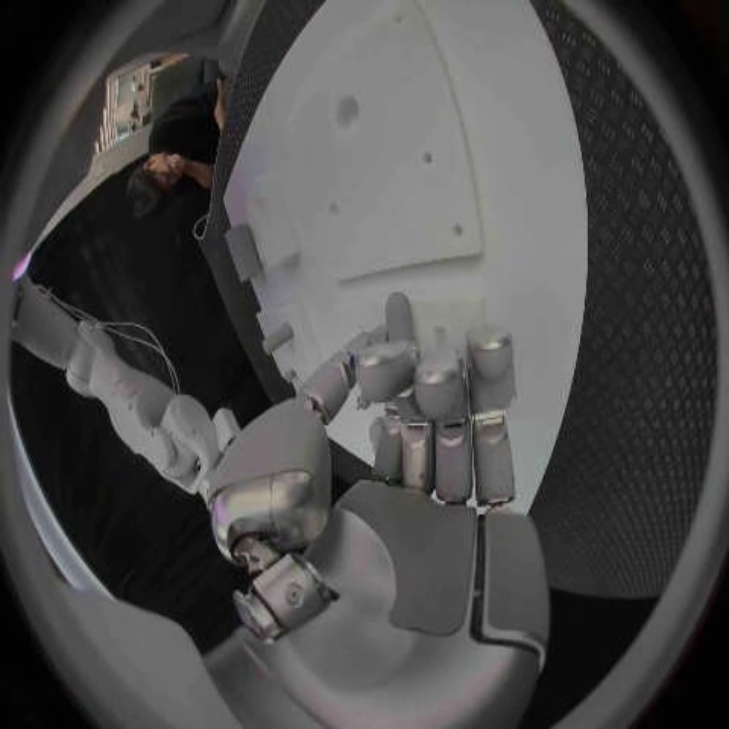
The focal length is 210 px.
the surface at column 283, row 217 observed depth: 6 inches
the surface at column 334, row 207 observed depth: 5 inches
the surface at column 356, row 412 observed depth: 10 inches
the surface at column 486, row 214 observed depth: 3 inches
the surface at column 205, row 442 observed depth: 10 inches
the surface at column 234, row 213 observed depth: 9 inches
